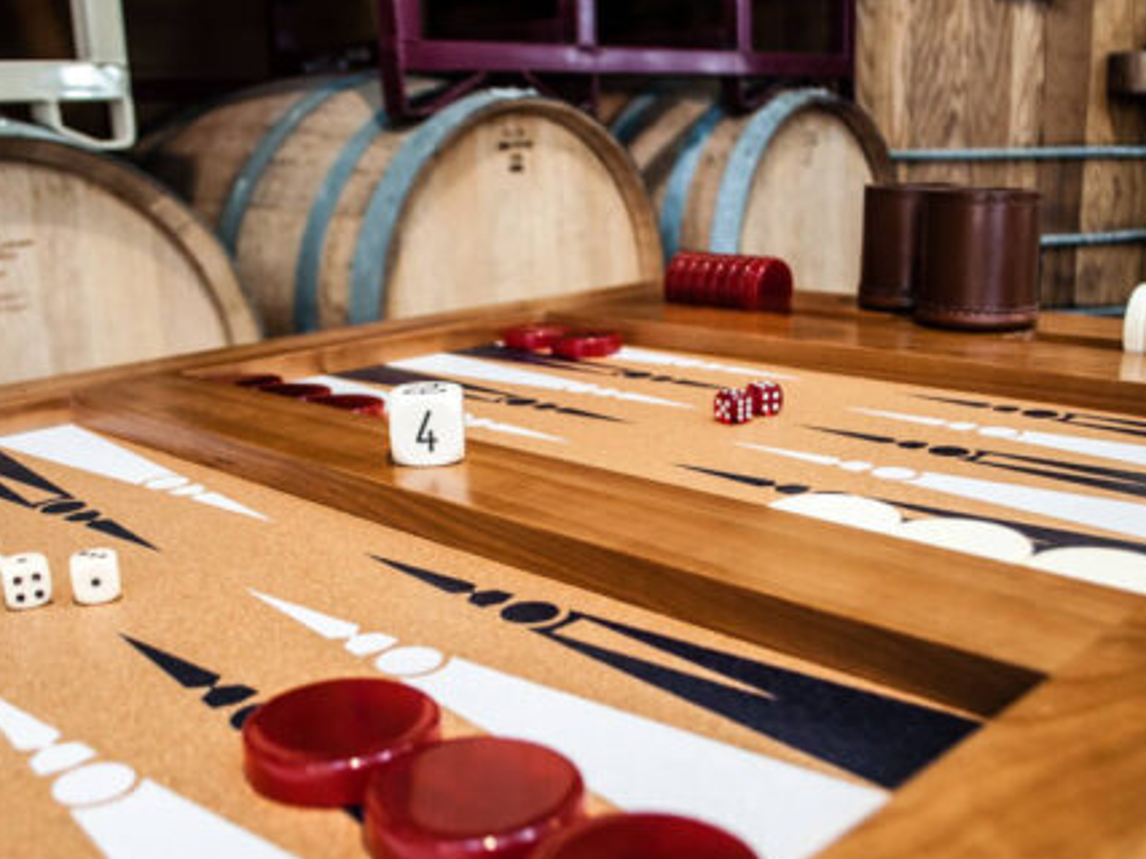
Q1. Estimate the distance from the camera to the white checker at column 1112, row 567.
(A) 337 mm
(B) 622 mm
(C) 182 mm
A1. (B)

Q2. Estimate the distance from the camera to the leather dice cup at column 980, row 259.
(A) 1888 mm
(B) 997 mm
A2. (B)

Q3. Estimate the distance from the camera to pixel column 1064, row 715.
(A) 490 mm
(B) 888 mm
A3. (A)

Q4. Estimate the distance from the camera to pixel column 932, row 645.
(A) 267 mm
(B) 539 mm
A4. (B)

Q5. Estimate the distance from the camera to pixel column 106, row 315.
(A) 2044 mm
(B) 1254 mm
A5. (B)

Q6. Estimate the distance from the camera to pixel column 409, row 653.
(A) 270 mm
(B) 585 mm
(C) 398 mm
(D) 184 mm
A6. (B)

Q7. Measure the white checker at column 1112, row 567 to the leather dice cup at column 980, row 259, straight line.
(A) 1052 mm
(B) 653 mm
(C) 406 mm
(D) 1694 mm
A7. (C)

